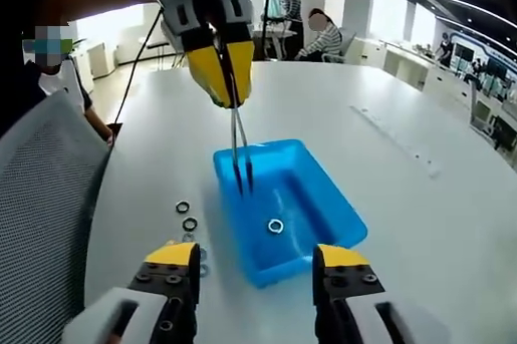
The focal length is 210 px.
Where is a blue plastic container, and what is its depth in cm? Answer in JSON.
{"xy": [295, 194], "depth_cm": 27.8}
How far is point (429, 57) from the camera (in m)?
3.542
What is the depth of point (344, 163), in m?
0.338
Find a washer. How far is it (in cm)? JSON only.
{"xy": [275, 226], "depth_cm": 23.7}
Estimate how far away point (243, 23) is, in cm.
14.5
